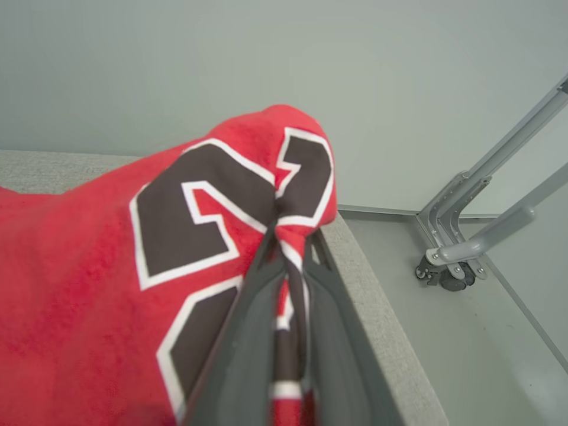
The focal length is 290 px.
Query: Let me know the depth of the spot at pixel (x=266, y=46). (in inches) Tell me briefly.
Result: Somewhere near 16.0 inches.
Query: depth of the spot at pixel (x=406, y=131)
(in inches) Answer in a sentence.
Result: Its depth is about 23.5 inches.
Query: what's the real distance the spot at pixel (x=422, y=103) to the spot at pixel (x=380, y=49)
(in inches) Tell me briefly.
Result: approx 6.4 inches
